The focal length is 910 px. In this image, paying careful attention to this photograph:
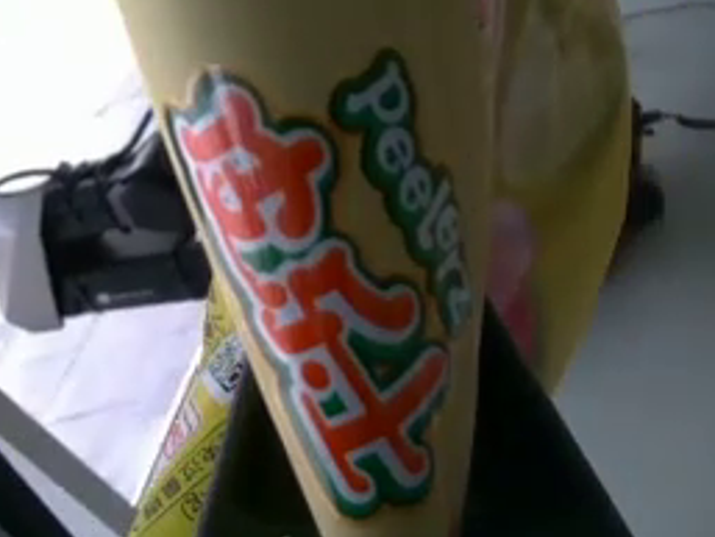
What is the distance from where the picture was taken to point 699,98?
2232 mm

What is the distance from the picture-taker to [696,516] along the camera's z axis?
5.050ft

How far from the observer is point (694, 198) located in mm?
2122

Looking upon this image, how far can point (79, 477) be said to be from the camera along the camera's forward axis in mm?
1935

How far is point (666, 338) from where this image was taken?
6.097ft

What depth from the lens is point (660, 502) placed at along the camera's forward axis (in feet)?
5.226

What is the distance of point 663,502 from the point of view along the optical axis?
159.0 cm

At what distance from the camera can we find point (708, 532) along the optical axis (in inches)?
59.30
